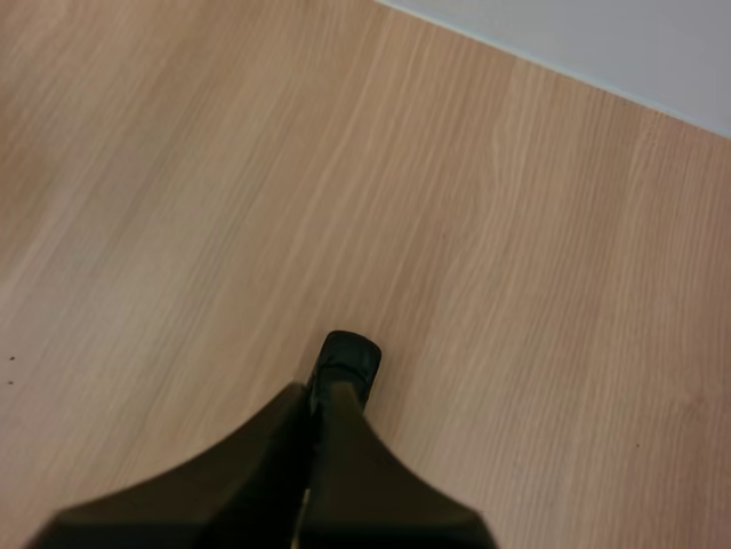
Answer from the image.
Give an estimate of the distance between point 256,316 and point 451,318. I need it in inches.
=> about 3.8 in
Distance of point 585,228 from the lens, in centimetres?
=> about 24.2 cm
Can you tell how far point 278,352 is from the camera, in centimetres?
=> about 20.9 cm
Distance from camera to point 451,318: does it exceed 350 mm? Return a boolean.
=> false
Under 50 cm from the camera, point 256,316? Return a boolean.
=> true
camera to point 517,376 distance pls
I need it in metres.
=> about 0.219 m
